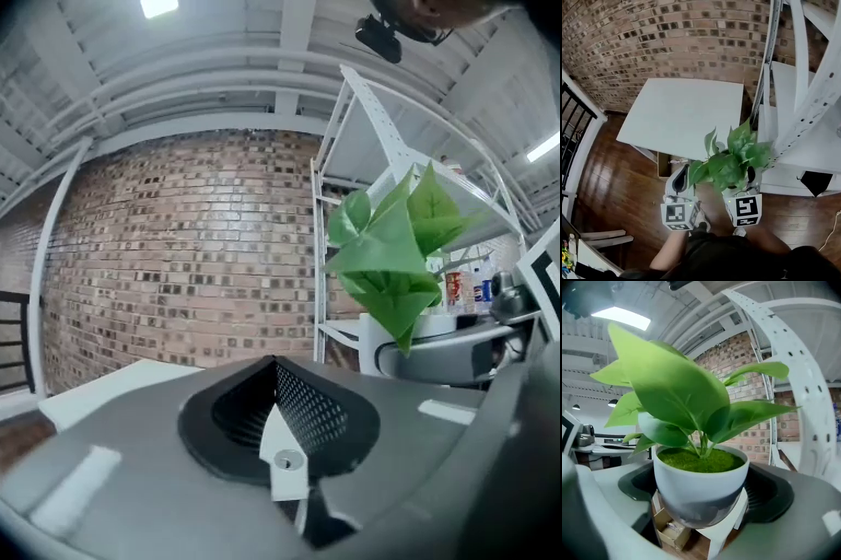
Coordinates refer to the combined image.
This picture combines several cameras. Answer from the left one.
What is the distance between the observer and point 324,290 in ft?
2.494

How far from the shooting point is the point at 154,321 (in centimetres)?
72.3

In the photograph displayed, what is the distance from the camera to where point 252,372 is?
83mm

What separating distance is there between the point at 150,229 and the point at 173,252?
22.8 cm

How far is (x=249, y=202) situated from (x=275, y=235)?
244 mm

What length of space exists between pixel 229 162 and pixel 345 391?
1202 mm

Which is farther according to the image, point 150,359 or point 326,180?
point 326,180

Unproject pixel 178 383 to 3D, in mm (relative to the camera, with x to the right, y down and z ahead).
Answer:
(-49, 51, 65)

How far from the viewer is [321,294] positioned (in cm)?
76.3

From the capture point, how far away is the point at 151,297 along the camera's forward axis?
736 mm

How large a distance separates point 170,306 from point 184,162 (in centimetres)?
93.2

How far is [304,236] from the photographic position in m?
0.860

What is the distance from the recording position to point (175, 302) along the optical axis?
74.8cm

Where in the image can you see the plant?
(393, 249)

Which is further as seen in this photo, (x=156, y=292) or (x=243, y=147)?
(x=243, y=147)

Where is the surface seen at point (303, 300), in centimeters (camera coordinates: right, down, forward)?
(11.7, 10.1, 81.1)

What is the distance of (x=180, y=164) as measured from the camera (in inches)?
33.84

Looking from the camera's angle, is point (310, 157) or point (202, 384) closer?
point (202, 384)
